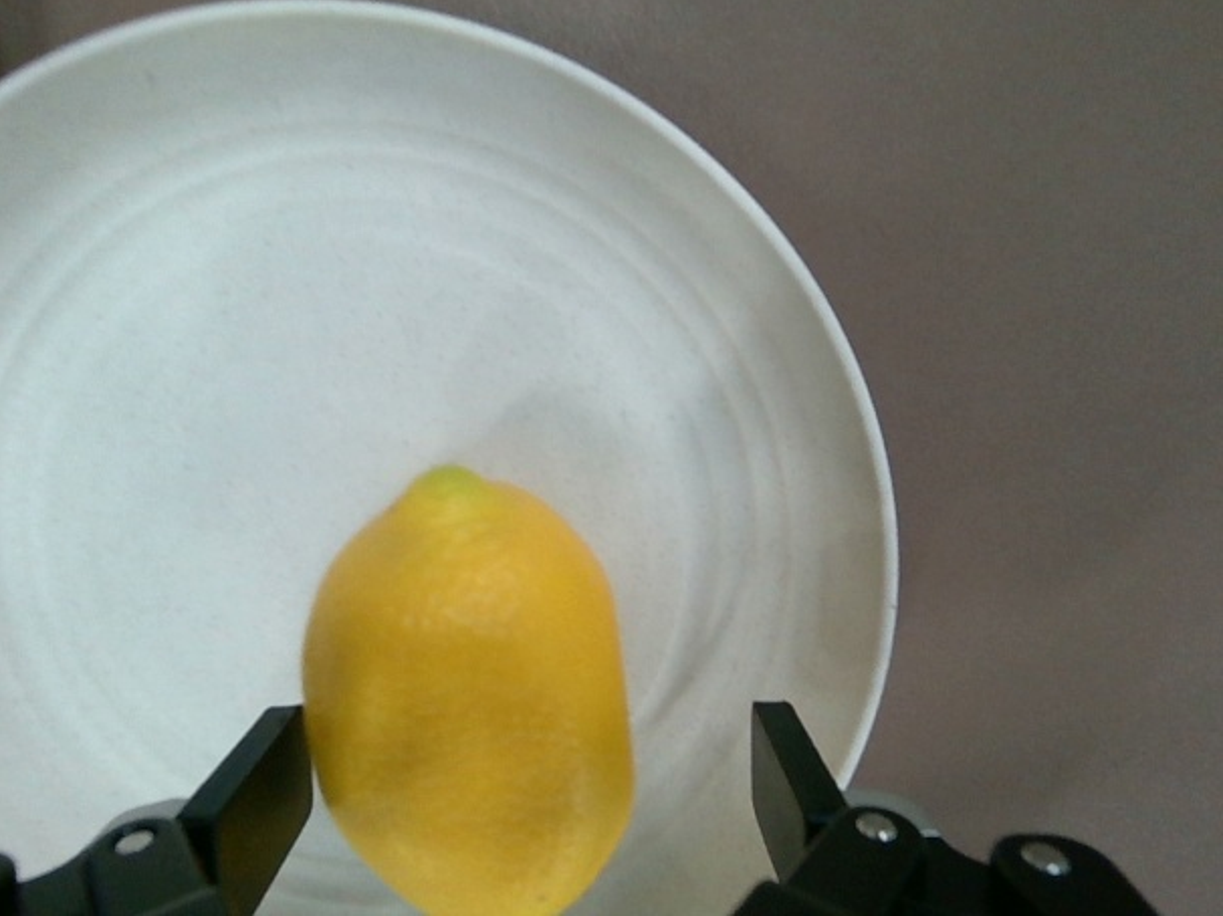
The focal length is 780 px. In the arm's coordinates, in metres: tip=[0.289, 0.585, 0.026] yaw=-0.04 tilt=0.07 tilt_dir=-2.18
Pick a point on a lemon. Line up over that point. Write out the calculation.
Lemon: pixel (469, 717)
Where the gripper would land: (530, 719)
Offset right in the picture ≈ -0.008 m
Offset up in the picture ≈ 0.015 m
Picture right, in the arm's axes = (cos(yaw), sin(yaw)) = (cos(-0.04), sin(-0.04)) = (0.999, -0.040)
Picture up, in the arm's axes = (-sin(yaw), cos(yaw)) = (0.040, 0.999)
Move = offset right × picture right + offset up × picture up = -0.008 × (0.999, -0.040) + 0.015 × (0.040, 0.999) = (-0.007, 0.015) m
Target = tip + move = (0.289, 0.585) + (-0.007, 0.015) = (0.282, 0.600) m
Distance to move = √((-0.007)² + 0.015²) = 0.017 m
Lined up before the move (within 0.02 m)? 0.017 < 0.02, so yes
